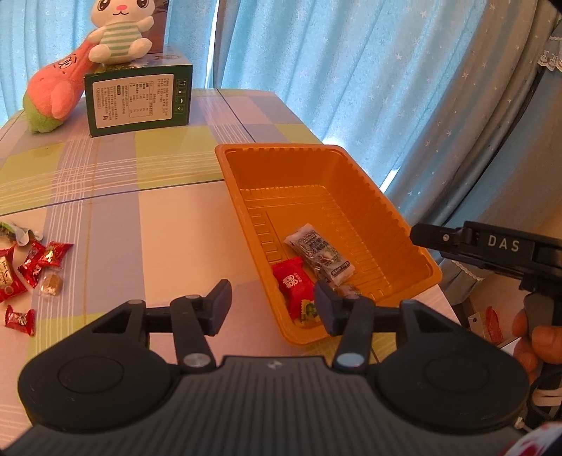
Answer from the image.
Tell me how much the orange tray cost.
The photo can't show what the orange tray cost, so I can't tell.
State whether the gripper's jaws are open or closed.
The gripper's jaws are open.
Depth reading at the orange tray at (355, 182)? Tell me briefly.
About 388mm.
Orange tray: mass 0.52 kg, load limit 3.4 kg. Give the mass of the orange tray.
0.52 kg
Say whether the plush rabbit at (121, 29) is located less than 100mm from the camera that shot this.
No
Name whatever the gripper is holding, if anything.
Nothing
Please tell me the depth of the spot at (318, 253) as seen from the camera. Tell me briefly.
310mm from the camera.
